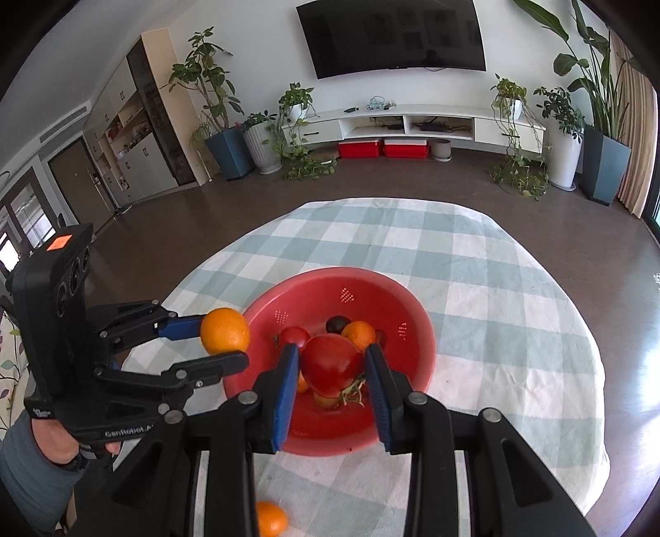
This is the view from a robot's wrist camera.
What's the range from the camera to the red tomato at 331,362 (centimeters)? -> 11.3
Before the grasp: does the red tomato at 331,362 fit within a 6 cm grip aperture? (yes/no) -> yes
Estimate the distance from the camera to the red bowl at 305,299. (Unit: centimeters) -> 29.0
